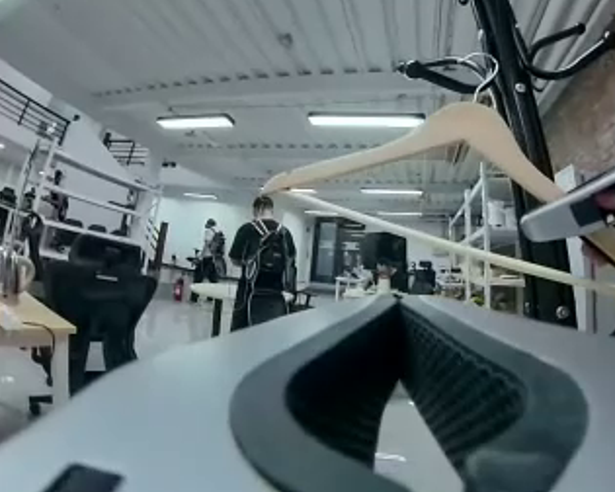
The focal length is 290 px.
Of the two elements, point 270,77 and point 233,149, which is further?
point 233,149

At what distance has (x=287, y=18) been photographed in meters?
1.881

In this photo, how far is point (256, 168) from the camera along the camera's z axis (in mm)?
4670

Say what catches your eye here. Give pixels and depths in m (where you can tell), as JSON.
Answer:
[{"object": "coat rack", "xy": [494, 53], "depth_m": 0.248}, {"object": "hanger", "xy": [440, 141]}]

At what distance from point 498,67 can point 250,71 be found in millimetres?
3033

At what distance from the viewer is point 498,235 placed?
2.083 m

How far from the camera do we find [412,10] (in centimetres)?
153.8

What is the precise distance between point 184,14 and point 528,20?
2.786m

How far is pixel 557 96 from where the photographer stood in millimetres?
1584

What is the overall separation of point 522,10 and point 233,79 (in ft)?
9.371

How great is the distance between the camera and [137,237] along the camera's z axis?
5.029m

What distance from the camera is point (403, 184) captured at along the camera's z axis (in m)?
3.996

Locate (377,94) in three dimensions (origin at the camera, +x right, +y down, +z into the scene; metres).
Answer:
(0.635, -1.457, 2.541)

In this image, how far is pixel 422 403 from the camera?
100 millimetres

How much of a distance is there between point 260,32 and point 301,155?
7.551 feet

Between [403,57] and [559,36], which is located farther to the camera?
[403,57]

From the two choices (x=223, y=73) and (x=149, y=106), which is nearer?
(x=223, y=73)

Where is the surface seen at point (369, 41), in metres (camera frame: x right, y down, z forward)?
(0.434, -1.643, 1.975)
